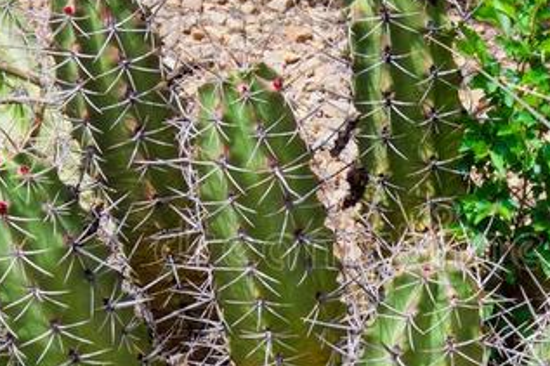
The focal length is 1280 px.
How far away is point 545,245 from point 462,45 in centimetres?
51

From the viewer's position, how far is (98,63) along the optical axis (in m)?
2.77

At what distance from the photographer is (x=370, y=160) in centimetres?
306

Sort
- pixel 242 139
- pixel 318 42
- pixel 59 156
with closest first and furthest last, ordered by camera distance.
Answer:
pixel 242 139, pixel 59 156, pixel 318 42

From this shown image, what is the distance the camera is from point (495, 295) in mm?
3085

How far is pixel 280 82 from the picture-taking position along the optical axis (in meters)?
2.56

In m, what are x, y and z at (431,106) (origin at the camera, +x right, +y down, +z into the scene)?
(0.37, -0.18, 2.99)

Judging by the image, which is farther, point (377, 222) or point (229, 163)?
point (377, 222)

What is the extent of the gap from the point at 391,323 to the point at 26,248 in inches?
28.1

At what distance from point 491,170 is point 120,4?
3.16 feet

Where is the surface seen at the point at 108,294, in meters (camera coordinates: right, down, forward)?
(-0.34, 0.23, 2.62)

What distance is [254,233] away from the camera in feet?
8.58

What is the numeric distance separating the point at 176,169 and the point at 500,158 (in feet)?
2.46

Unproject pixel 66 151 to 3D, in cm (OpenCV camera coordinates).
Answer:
(-49, -7, 309)

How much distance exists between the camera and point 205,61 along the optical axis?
8.96ft

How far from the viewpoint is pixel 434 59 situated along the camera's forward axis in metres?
2.93

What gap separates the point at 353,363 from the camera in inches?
97.6

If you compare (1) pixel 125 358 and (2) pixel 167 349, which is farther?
(2) pixel 167 349

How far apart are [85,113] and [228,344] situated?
23.4 inches

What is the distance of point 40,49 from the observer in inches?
115

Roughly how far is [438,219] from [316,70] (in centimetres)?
149

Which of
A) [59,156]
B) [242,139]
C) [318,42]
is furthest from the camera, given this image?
[318,42]

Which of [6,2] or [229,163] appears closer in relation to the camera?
[229,163]
